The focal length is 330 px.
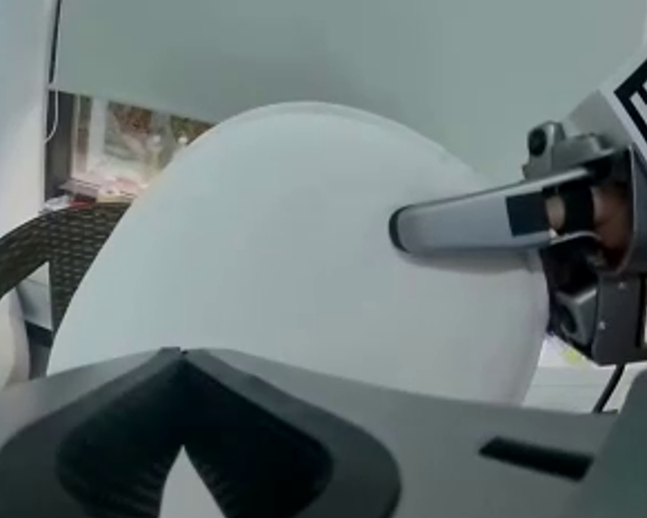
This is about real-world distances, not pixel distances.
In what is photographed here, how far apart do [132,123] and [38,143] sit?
18.71 inches

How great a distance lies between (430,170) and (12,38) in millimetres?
861

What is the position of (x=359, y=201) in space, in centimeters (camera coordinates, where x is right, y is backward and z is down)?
(2.0, -18.9, -3.1)

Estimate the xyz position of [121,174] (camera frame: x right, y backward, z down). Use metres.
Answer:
(-0.801, -1.154, -0.332)

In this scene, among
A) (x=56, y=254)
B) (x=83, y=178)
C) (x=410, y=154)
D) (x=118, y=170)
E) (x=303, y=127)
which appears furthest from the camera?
(x=118, y=170)

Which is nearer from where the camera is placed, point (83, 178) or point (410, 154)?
point (410, 154)

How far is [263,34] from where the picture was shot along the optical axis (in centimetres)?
68.2

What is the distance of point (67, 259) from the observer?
1.502 ft

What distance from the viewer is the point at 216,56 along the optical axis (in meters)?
0.684

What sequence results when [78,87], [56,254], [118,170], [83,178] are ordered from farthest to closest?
[118,170]
[83,178]
[78,87]
[56,254]

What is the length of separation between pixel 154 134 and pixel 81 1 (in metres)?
0.645

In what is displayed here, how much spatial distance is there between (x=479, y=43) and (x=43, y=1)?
1131mm

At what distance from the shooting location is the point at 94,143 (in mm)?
1039

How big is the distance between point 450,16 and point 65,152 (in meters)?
1.199

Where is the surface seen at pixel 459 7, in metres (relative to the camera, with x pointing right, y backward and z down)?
(0.392, -0.744, -0.590)

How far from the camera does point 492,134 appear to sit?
0.930 meters

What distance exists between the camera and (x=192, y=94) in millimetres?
718

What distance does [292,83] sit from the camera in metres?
0.757

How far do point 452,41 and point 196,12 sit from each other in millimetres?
645

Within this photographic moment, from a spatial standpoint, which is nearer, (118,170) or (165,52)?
(165,52)

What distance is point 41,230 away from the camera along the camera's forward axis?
0.405m

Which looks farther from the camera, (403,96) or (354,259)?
(403,96)

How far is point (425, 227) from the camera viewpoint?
186 millimetres
